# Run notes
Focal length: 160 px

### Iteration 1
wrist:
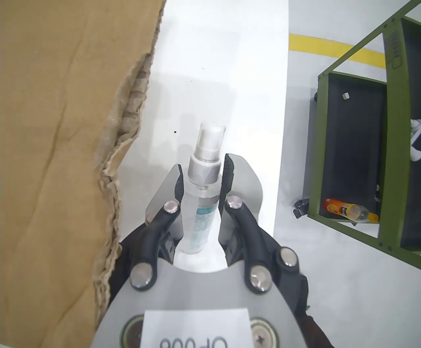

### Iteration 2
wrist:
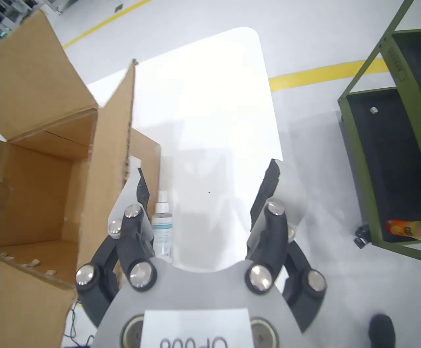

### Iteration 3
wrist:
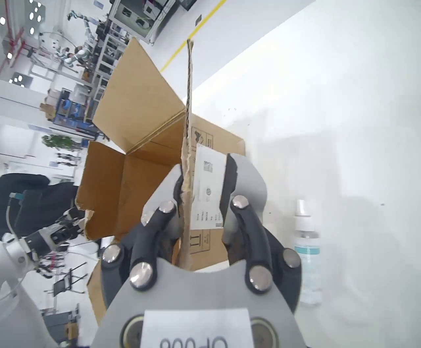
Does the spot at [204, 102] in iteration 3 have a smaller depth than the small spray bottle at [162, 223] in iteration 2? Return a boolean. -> False
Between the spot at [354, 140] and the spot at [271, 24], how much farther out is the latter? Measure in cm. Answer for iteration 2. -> 40.1cm.
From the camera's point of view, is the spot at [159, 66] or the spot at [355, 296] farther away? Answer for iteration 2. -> The spot at [355, 296].
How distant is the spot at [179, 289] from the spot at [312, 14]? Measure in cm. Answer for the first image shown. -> 136.6cm.
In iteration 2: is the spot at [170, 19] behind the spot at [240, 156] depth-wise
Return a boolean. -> True
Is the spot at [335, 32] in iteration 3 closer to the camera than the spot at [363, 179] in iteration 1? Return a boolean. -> True
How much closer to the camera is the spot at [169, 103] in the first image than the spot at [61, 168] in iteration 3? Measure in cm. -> 554.3cm.
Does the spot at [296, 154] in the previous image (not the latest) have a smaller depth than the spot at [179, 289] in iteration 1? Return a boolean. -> False
